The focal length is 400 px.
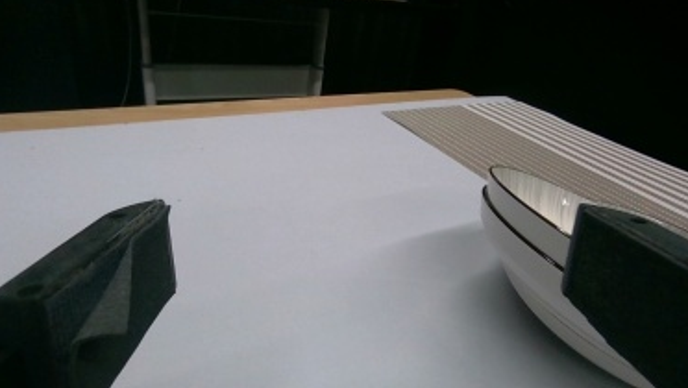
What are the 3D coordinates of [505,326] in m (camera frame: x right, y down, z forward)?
(0.097, 0.079, 0.243)

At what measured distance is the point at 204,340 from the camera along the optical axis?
0.197 metres

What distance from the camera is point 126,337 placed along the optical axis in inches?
2.68

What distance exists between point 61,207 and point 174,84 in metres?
1.503

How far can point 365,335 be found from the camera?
8.61 inches

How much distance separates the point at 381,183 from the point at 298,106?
0.216 metres

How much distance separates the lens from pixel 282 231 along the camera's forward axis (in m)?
0.285

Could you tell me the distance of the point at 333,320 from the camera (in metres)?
0.224

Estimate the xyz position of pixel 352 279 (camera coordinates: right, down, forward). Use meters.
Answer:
(0.005, 0.055, 0.255)

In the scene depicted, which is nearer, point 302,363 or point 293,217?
point 302,363

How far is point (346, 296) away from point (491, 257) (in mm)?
123

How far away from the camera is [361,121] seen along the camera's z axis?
49.9 cm

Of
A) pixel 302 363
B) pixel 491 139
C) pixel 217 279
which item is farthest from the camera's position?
pixel 491 139

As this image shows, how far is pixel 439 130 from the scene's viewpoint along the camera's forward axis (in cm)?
50.9

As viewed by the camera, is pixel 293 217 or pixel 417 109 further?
pixel 417 109

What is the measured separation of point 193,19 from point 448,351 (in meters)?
1.650

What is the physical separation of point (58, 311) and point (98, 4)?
169.2 centimetres

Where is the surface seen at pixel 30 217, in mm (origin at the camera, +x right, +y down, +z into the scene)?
(-205, 15, 253)

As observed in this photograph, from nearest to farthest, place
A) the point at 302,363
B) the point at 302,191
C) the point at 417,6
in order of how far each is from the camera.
1. the point at 302,363
2. the point at 302,191
3. the point at 417,6

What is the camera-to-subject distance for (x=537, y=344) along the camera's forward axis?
0.234 m

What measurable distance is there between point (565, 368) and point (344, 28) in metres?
1.831

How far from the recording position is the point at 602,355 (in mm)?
199

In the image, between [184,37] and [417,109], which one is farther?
[184,37]
